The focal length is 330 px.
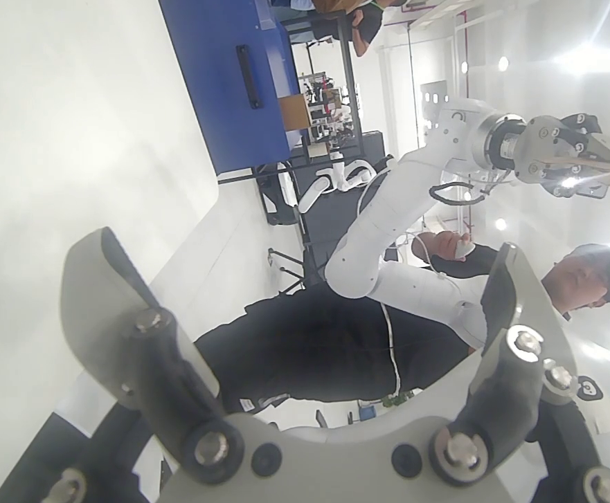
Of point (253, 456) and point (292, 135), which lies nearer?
point (253, 456)

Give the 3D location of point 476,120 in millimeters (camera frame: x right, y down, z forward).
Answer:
(223, -171, 400)

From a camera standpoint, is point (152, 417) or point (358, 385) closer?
point (152, 417)

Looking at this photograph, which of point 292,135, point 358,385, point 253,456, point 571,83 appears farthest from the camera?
point 571,83

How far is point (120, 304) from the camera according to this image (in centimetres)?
8.8

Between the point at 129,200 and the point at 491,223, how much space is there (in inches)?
278.86

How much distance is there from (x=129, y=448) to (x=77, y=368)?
305 mm

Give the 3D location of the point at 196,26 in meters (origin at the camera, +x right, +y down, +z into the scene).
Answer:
(-0.244, -0.502, 0.722)

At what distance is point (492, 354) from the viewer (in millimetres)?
80

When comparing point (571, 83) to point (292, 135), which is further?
point (571, 83)

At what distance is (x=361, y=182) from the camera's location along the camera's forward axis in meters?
3.428

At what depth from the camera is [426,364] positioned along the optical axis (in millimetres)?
958

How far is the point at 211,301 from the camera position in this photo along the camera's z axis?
212.8 centimetres

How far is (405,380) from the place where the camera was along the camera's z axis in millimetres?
985

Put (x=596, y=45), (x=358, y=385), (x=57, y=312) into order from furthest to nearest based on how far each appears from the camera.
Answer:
1. (x=596, y=45)
2. (x=358, y=385)
3. (x=57, y=312)

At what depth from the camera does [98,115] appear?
40.0 cm

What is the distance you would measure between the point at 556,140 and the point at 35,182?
0.501 meters

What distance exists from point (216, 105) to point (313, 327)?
69.0 cm

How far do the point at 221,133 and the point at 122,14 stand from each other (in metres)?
0.356

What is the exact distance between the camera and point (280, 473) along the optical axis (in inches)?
2.24

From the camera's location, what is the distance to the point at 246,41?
729 millimetres

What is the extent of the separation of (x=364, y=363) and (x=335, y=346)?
0.333 ft

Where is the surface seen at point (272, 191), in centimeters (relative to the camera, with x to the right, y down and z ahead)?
(-34.3, -63.7, 356.3)
